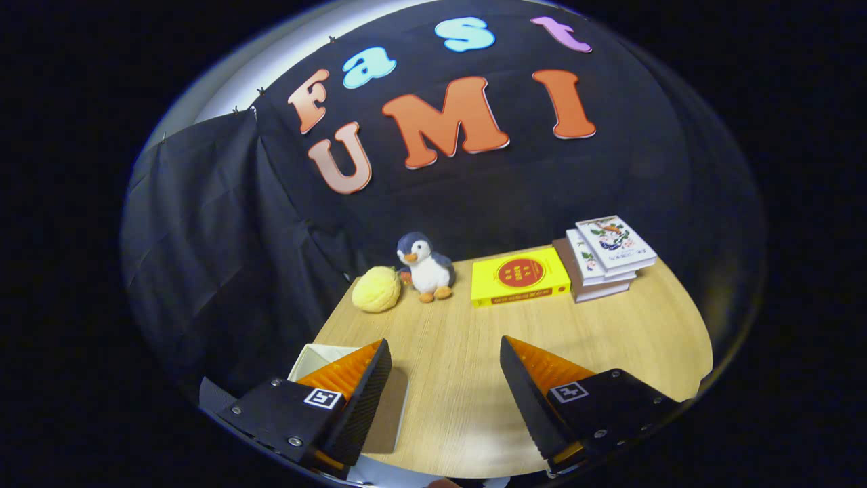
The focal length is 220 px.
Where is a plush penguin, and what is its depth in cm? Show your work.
Position in the image: (425, 266)
Endpoints: (410, 274), (445, 256)
Size in the image = √((445 − 410)² + (274 − 256)²) = 39 px
True size ≈ 12.3 cm
Distance = focal length × true size ÷ size in the image = 220 × 12.3 ÷ 39 = 69.4 cm
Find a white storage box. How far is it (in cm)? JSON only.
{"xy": [318, 356], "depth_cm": 40.0}
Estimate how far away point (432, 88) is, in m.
0.540
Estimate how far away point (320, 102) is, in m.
0.624
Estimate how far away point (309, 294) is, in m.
1.046
